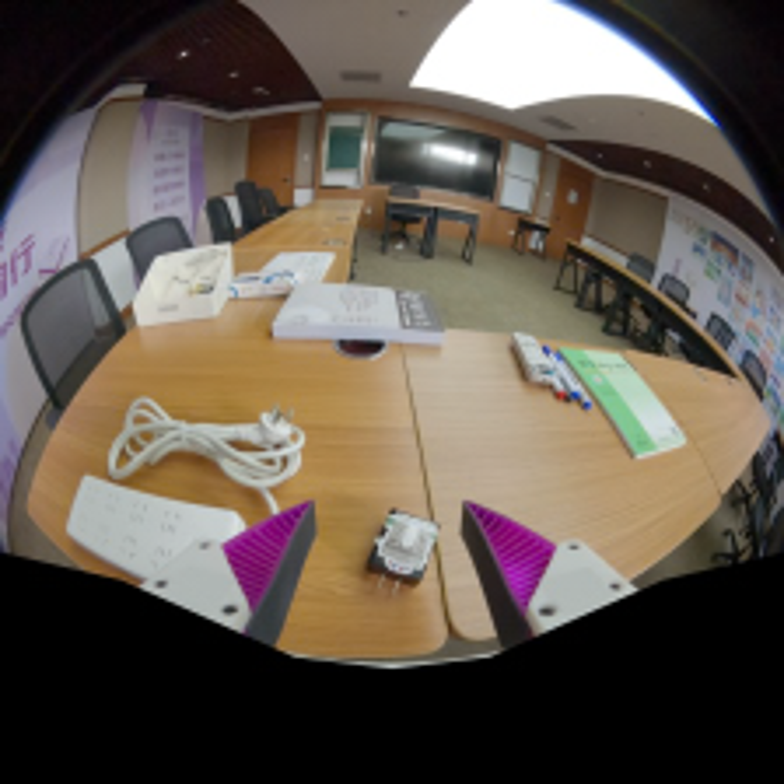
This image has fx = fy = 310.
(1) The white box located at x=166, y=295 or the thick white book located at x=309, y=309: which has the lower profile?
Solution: The thick white book is less tall.
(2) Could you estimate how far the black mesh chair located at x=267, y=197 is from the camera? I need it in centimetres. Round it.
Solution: I'd estimate 231cm.
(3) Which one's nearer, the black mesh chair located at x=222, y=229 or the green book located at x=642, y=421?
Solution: The green book is closest.
